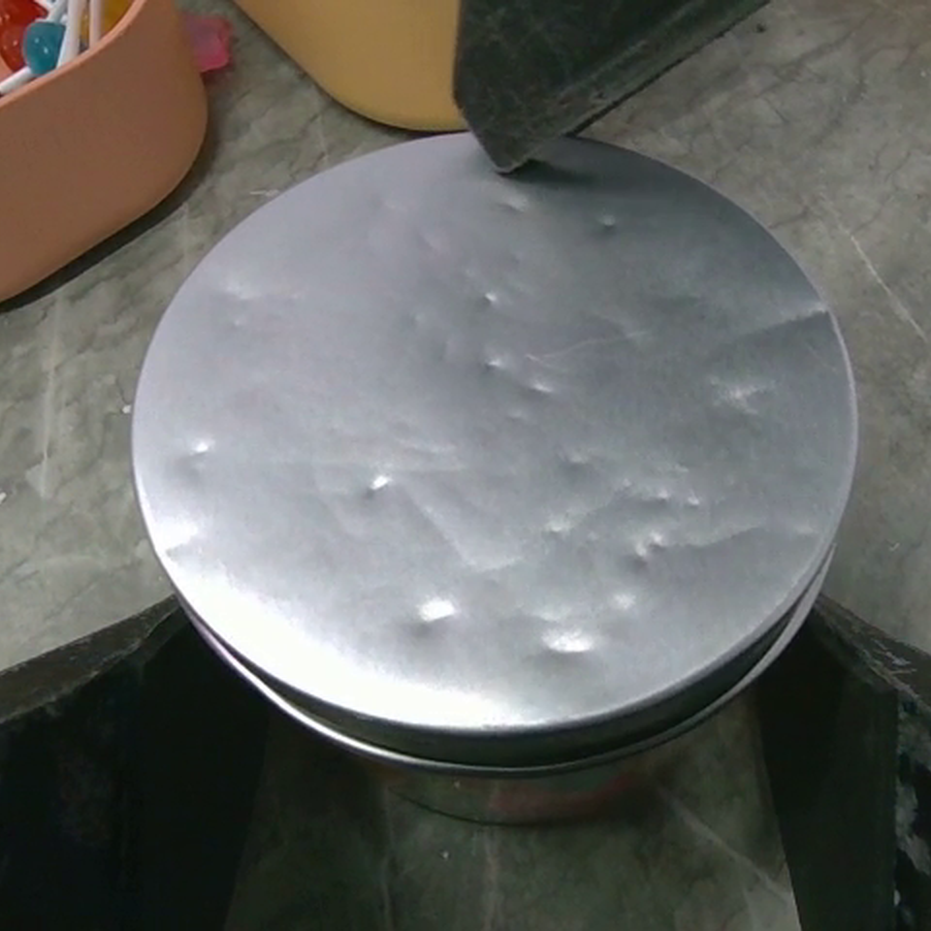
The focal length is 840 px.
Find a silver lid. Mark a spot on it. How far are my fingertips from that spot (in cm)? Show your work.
Where the fingertips would meet: pixel (522, 569), depth: about 14.9 cm
Silver lid: pixel (493, 441), depth: about 9.1 cm
Forward = object depth - fingertip depth = 9.1 - 14.9 = -5.8 cm
Right of the fingertips: about -0.1 cm
Down from the fingertips: about -2.1 cm
Straight-line distance = sqrt(forward^2 + right^2 + down^2) = sqrt((-5.8)^2 + (-0.1)^2 + (-2.1)^2) = 6.2 cm
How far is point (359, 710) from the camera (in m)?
0.078
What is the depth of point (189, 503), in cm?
8.8
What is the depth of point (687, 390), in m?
0.095
